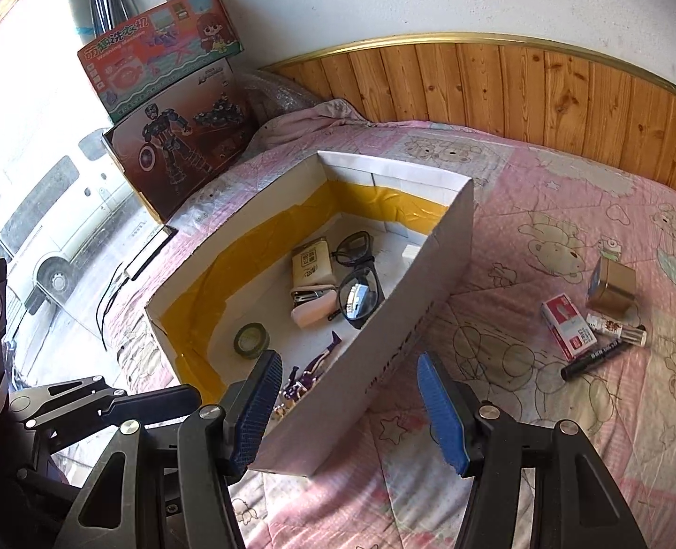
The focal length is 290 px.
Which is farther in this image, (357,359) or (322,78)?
(322,78)

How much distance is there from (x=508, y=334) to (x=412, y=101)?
1.898 feet

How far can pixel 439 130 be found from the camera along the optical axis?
579 millimetres

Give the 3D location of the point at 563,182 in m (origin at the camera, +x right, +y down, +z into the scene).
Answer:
(0.387, -0.163, 0.367)

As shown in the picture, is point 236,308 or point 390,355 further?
point 236,308

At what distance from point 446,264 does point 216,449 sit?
0.245 meters

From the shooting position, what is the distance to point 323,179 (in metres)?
0.406

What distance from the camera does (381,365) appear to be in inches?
8.81

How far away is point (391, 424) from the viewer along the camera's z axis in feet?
0.789

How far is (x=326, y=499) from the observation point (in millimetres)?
203

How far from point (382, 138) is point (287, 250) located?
0.399 m

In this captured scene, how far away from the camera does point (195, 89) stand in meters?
0.642

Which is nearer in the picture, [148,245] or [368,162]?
[368,162]

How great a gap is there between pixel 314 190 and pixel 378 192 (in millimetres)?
99

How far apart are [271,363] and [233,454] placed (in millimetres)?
47

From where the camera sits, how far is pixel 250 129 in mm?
835

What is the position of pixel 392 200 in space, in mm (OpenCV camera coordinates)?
(68, -93, 350)

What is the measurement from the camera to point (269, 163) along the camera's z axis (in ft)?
2.306

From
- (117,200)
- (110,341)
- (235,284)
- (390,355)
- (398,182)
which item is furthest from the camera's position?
(117,200)

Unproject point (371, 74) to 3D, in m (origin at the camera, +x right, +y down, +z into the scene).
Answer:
(0.077, -0.493, 0.582)

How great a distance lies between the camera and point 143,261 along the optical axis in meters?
0.617

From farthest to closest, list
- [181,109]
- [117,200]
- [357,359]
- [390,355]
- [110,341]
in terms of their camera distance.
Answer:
[117,200]
[181,109]
[110,341]
[390,355]
[357,359]
